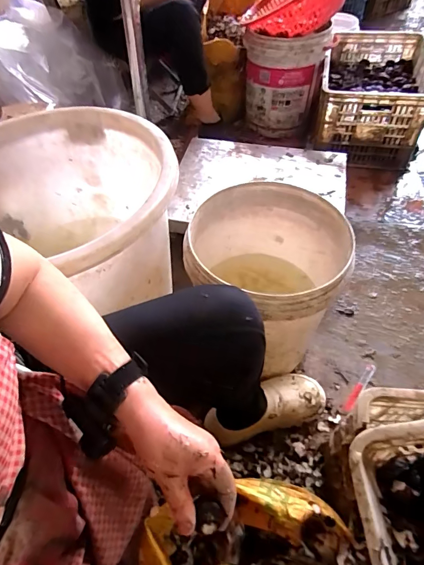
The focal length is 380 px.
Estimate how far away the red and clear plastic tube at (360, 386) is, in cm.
89.5
